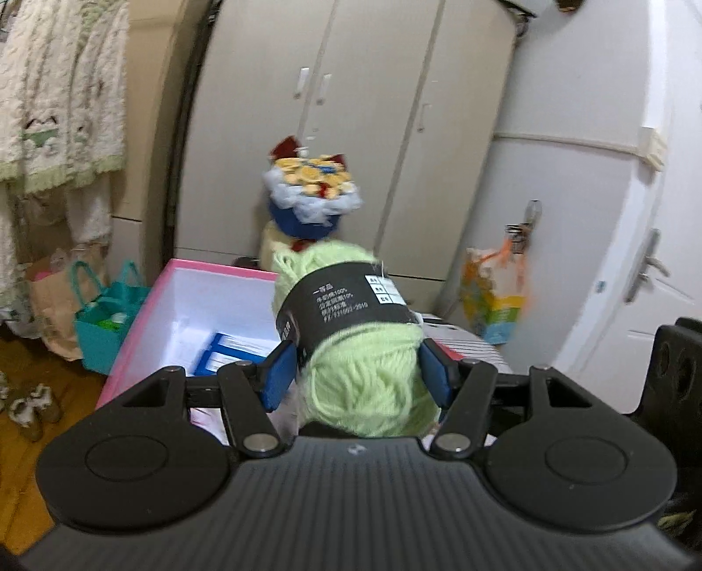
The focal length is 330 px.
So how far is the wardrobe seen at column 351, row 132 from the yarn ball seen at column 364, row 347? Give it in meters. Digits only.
0.979
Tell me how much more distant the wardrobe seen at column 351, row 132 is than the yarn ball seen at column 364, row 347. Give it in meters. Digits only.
0.855
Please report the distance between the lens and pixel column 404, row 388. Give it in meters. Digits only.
0.126
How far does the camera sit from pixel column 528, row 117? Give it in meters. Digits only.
0.961
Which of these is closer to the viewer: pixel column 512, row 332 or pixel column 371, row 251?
pixel column 512, row 332
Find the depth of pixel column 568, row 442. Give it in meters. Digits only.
0.052
